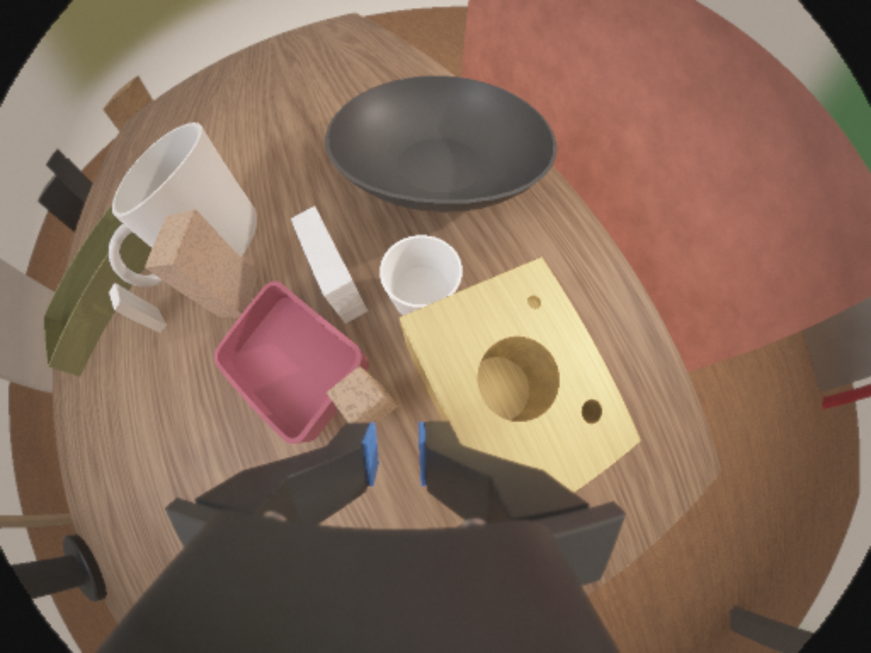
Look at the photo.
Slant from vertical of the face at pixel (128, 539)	90 deg
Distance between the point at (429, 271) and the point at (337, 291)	7.1 centimeters
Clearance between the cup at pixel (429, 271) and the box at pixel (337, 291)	1.5 centimeters
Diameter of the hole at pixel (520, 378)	4.0 centimeters
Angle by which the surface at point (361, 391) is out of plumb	90 deg
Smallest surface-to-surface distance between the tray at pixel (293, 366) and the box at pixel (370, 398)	0.8 centimeters
